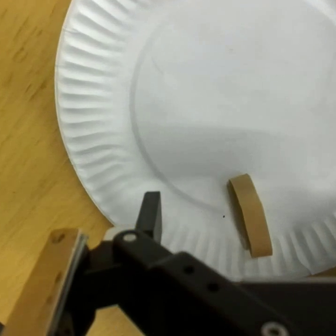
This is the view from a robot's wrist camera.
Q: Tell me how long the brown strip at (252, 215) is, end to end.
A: Approximately 5.7 cm.
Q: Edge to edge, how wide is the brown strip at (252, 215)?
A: 1.5 cm or so.
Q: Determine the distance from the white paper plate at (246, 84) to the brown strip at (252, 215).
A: About 8.0 cm, straight-line.
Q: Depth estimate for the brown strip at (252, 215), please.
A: Close to 21.5 cm.
